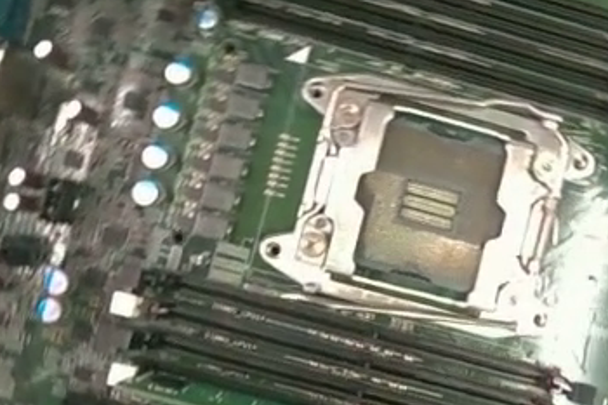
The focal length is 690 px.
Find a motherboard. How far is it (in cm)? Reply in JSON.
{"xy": [351, 193], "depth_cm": 22.6}
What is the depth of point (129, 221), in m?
0.23
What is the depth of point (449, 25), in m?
0.23
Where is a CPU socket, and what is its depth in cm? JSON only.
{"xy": [428, 209], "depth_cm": 23.2}
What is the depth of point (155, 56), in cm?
23.1
